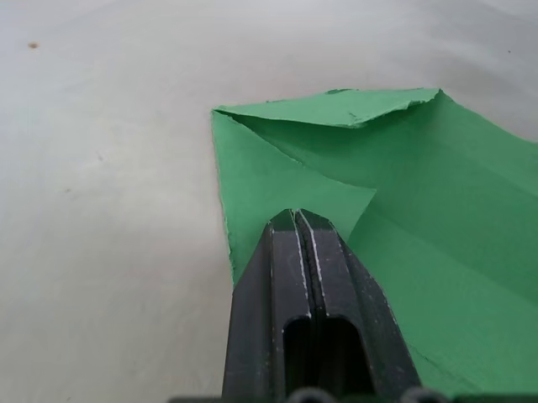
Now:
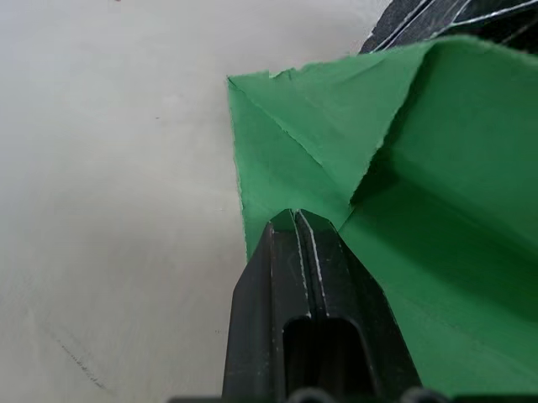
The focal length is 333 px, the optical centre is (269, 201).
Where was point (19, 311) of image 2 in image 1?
out of view
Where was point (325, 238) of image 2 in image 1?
on the gripper
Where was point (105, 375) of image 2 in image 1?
out of view
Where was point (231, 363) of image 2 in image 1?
on the gripper
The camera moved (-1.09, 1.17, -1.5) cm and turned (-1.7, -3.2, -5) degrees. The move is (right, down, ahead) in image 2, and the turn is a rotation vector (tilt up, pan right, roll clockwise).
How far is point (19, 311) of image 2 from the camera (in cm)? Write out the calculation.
Match in image 1: out of view, so can't triangulate
Depth by eye: about 9.9 cm
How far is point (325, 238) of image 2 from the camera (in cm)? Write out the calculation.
Match in image 1: it moves with the camera, so can't triangulate
Depth by eye: about 7.2 cm
